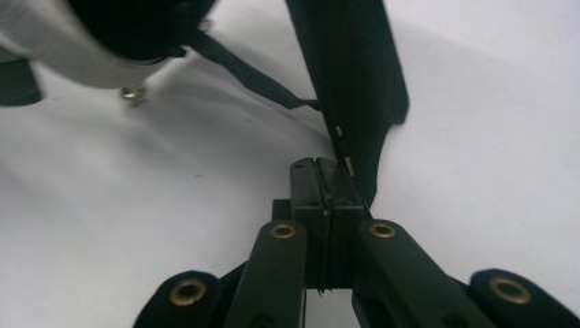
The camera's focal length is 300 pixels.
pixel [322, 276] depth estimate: 78 millimetres.
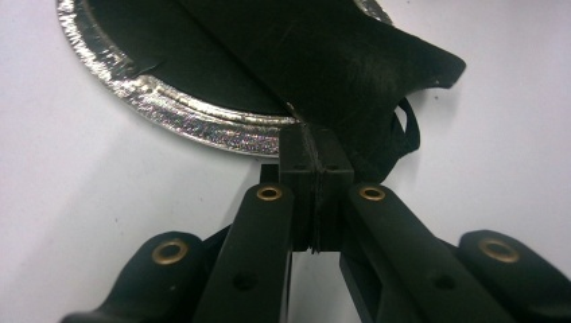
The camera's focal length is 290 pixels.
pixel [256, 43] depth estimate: 116 millimetres.
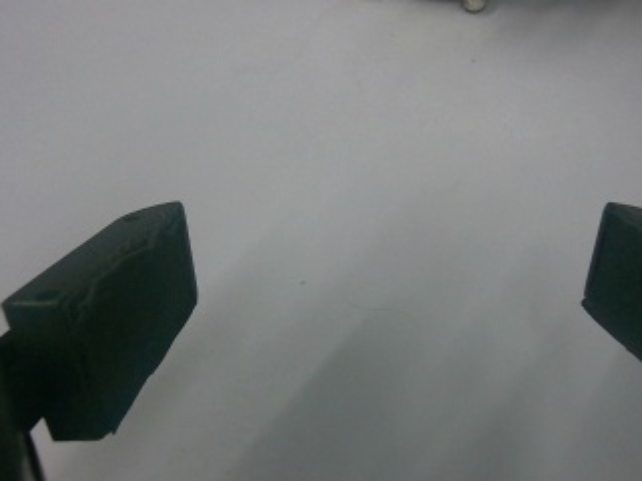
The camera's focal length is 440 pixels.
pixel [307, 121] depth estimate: 186 millimetres.
